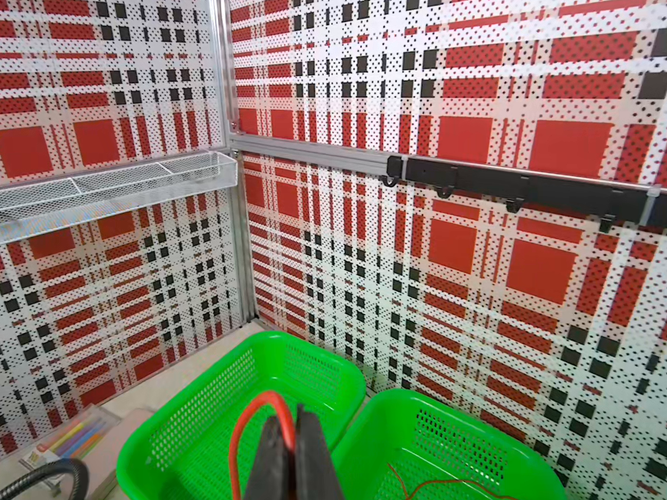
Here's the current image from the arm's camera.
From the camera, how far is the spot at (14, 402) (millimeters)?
614
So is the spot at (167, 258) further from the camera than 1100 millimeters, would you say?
no
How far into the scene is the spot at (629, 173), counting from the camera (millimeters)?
404
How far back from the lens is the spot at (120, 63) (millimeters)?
609
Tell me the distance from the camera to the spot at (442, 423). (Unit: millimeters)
598
